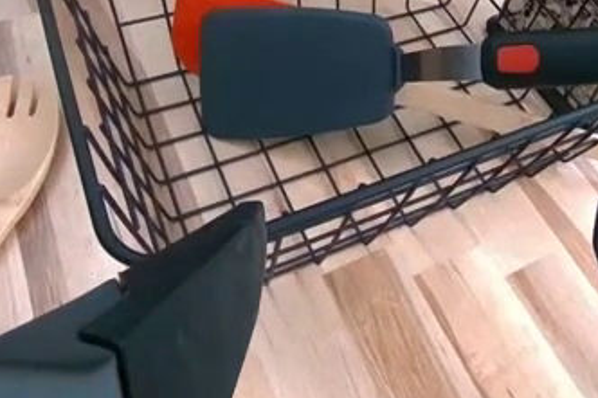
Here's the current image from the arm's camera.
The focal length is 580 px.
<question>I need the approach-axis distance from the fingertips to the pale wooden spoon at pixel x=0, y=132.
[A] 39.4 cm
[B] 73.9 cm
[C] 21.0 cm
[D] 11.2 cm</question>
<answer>[C] 21.0 cm</answer>
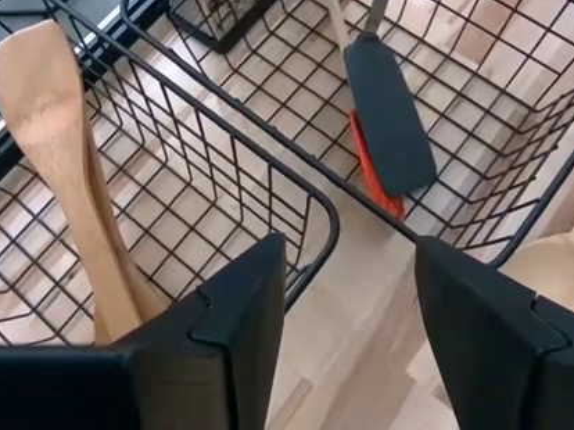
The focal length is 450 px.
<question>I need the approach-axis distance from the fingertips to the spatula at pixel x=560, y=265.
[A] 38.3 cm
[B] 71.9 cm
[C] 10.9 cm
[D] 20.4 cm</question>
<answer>[D] 20.4 cm</answer>
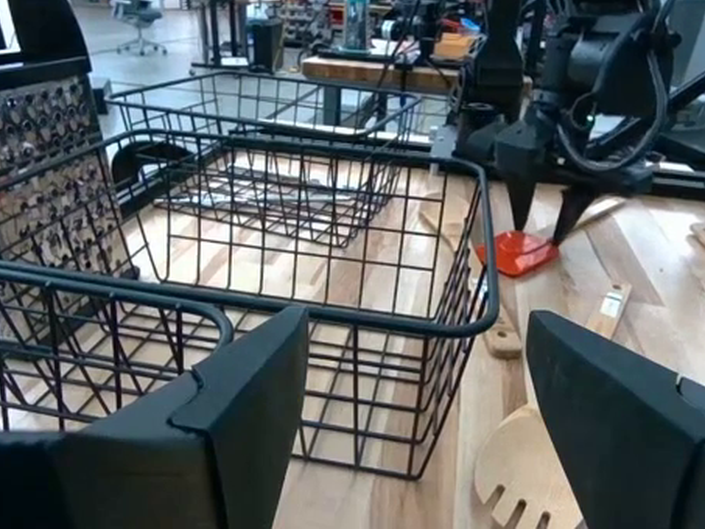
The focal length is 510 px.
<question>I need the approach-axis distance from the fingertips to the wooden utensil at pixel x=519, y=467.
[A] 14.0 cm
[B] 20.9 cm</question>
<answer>[A] 14.0 cm</answer>
